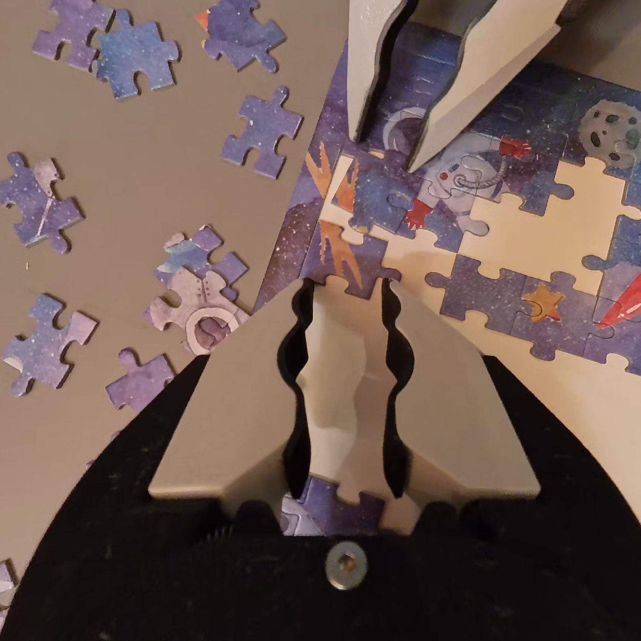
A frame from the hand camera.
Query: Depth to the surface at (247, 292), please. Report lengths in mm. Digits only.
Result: 158
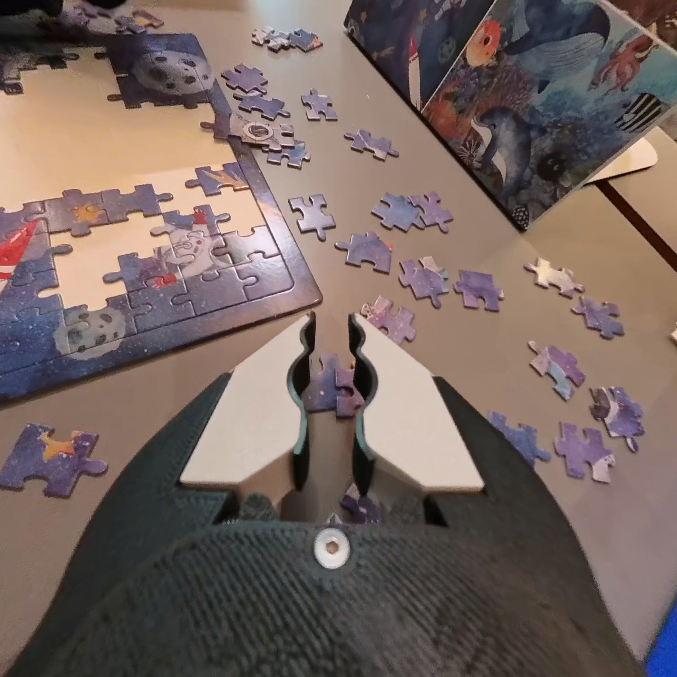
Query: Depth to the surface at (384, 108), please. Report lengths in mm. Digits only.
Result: 289
